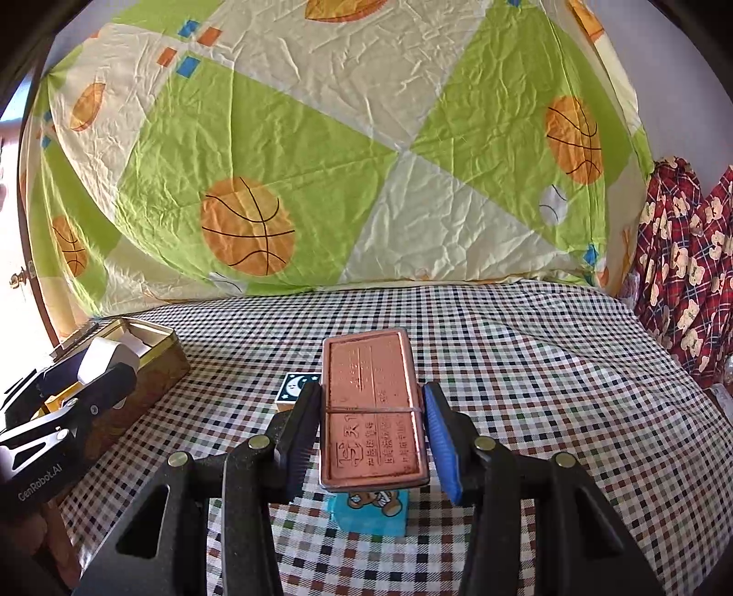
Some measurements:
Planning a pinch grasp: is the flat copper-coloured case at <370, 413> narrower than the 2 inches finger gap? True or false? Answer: true
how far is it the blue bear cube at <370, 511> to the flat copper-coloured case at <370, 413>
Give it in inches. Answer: about 2.3 inches
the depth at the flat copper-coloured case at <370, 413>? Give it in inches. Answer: about 4.2 inches
